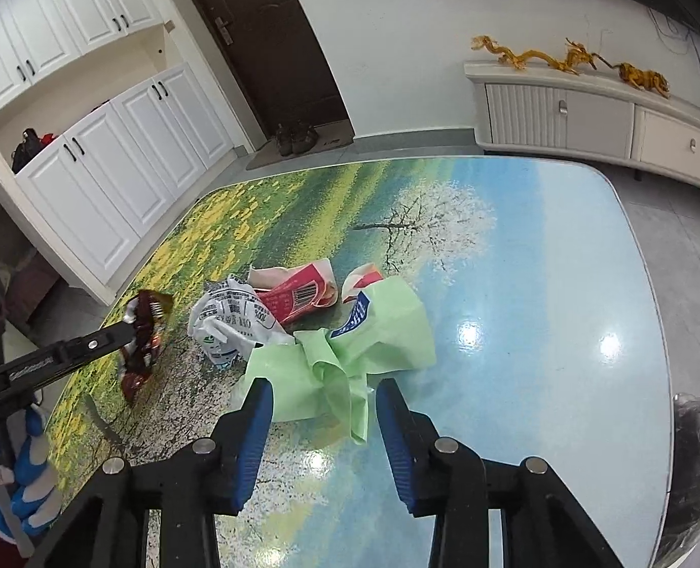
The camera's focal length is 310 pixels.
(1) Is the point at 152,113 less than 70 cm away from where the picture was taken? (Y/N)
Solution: N
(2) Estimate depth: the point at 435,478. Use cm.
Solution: 6.6 cm
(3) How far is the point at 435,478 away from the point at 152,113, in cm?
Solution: 217.7 cm
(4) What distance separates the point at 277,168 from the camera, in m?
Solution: 1.735 m
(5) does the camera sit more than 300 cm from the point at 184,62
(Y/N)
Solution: N
